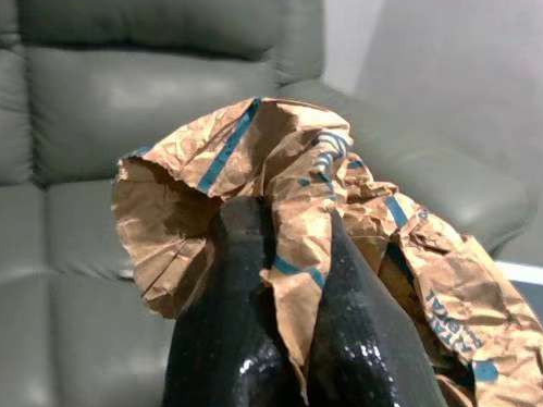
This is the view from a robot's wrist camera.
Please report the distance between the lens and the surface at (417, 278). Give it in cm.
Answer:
About 10.3 cm
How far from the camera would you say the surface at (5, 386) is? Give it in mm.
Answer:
About 452 mm
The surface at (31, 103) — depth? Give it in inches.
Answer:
About 30.6 in
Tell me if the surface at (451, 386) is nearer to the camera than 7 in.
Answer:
Yes
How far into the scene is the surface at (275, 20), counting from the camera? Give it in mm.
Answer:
About 945 mm
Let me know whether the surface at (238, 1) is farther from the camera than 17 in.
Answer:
Yes
